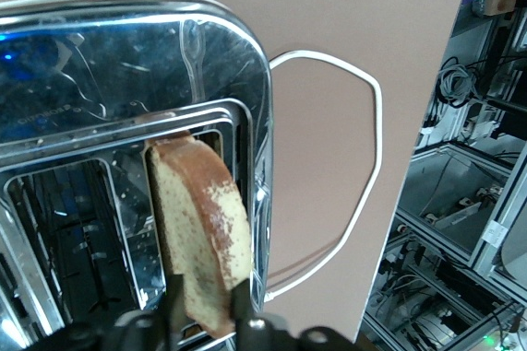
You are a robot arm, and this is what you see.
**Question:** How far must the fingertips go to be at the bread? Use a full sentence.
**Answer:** The bread lies roughly 5.0 centimetres from the fingertips.

